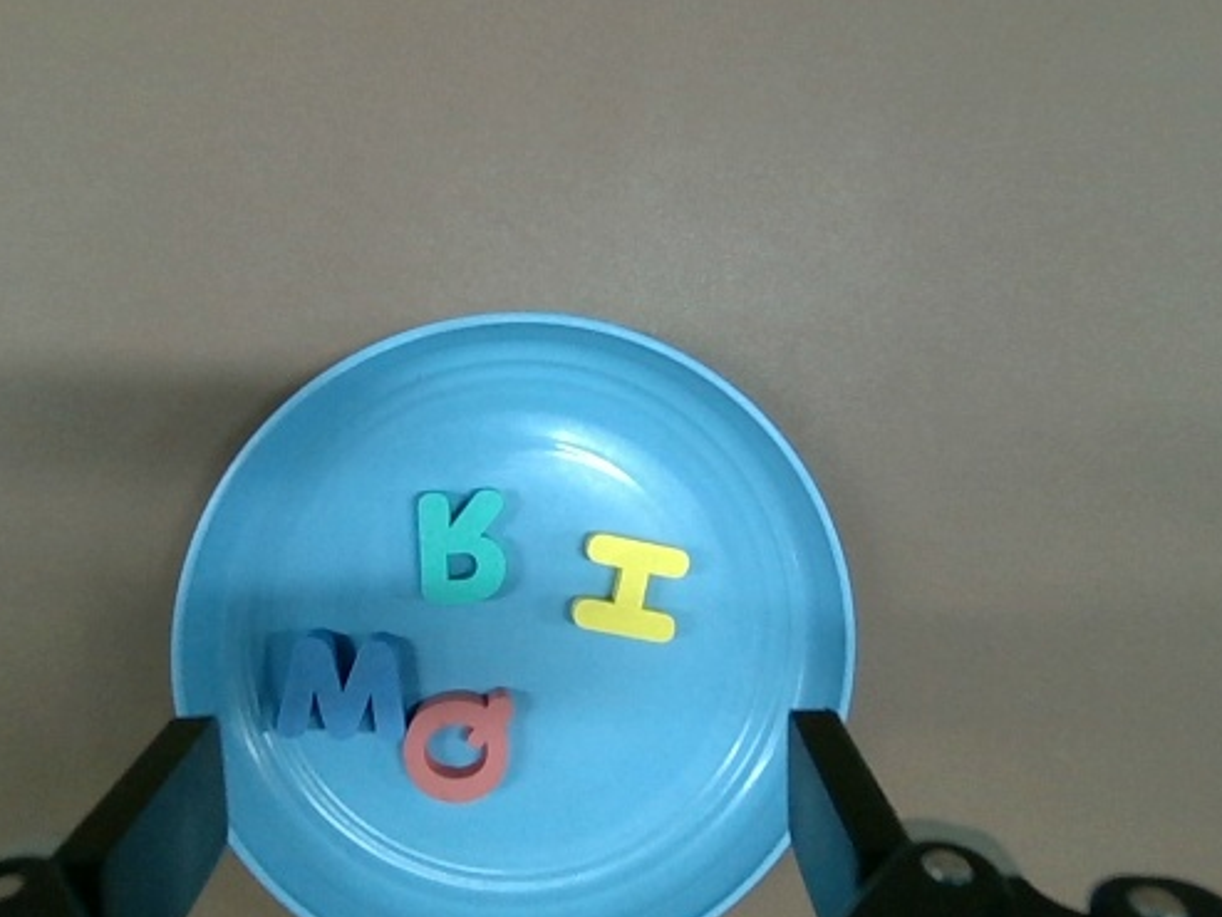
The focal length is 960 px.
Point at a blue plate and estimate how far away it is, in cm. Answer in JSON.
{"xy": [628, 824], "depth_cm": 29.7}
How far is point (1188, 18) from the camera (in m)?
0.314
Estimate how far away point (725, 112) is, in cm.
30.3
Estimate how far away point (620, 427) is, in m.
0.294
